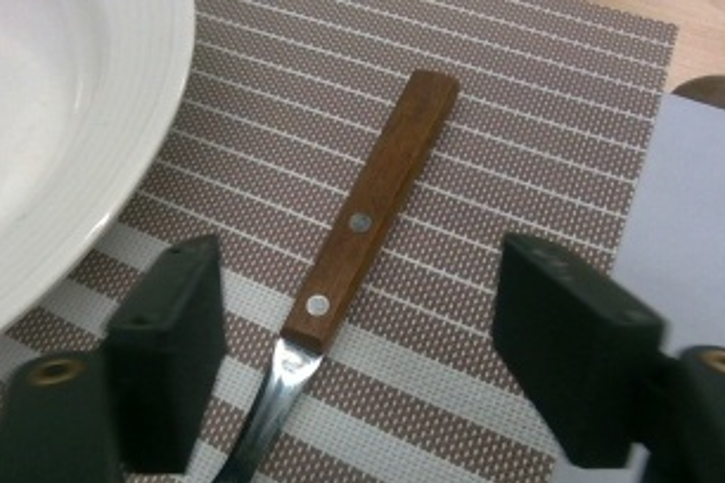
- How wide is the brown handle at pixel (396, 159), so I know how far to open the claw? Tell me briefly.
- Something like 14 mm.
- Distance between the brown handle at pixel (396, 159) and the plate at pixel (1, 100) please
Tell me briefly.
- Somewhere around 139 mm.
- Check which of the brown handle at pixel (396, 159) and the plate at pixel (1, 100) is farther from the camera. Tell me briefly.
- Looks like the plate.
